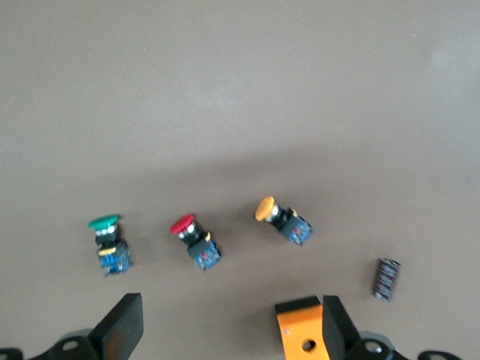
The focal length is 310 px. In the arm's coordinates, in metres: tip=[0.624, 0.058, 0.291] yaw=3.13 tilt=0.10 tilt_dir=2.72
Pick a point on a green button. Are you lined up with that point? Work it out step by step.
Green button: at (108, 242)
Where the gripper would land: (228, 201)
Offset right in the image ≈ -0.166 m
Offset up in the image ≈ -0.047 m
Image right, in the arm's axes = (cos(yaw), sin(yaw)) = (cos(3.13), sin(3.13)) = (-1.000, 0.012)
Image up, in the arm's axes = (-sin(yaw), cos(yaw)) = (-0.012, -1.000)
Move = offset right × image right + offset up × image up = -0.166 × (-1.000, 0.012) + (-0.047) × (-0.012, -1.000) = (0.167, 0.045) m
Goal = tip + move = (0.624, 0.058) + (0.167, 0.045) = (0.791, 0.103) m
Length of the move = √(0.167² + 0.045²) = 0.173 m
Lined up (within 0.02 m)? 0.173 ≥ 0.02, so no
